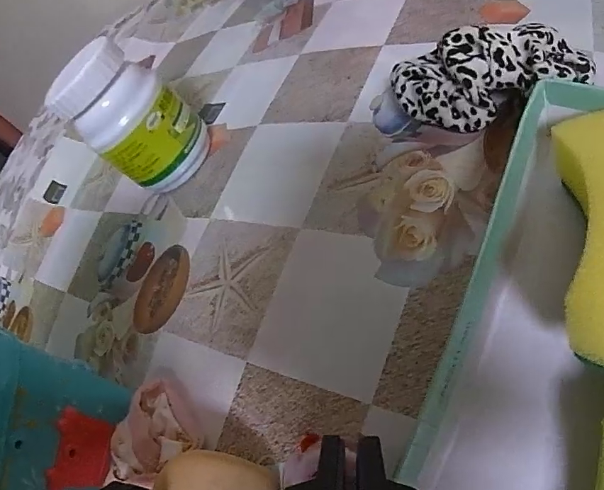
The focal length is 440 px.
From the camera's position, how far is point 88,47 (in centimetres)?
21.4

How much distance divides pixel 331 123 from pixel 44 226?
0.276 meters

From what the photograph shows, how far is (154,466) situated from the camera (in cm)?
15.5

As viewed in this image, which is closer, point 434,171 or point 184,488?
point 184,488

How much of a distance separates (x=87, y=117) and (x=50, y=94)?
0.098ft

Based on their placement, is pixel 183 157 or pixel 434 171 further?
pixel 183 157

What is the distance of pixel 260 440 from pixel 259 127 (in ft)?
0.587

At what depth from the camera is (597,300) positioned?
0.278 feet

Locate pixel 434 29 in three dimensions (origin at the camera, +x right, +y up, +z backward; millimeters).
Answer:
(75, 135, -234)

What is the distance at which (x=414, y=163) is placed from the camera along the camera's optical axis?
0.191 m

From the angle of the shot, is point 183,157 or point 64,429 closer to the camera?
point 64,429

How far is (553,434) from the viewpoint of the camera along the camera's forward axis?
0.112 meters

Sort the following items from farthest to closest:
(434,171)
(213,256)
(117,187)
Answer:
(117,187), (213,256), (434,171)

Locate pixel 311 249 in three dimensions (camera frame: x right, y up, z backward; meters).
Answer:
(0.004, -0.002, -0.196)

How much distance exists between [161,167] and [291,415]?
0.545 ft

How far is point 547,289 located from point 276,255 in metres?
0.120

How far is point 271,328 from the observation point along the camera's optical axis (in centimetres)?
18.7

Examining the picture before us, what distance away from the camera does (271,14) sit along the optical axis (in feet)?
1.115

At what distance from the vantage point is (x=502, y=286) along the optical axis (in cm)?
14.3

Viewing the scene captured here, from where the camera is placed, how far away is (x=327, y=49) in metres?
0.270

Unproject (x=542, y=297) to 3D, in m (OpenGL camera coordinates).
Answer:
(0.083, -0.016, -0.134)

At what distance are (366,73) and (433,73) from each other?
0.068 meters

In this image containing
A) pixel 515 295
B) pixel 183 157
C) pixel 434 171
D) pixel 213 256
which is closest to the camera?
pixel 515 295
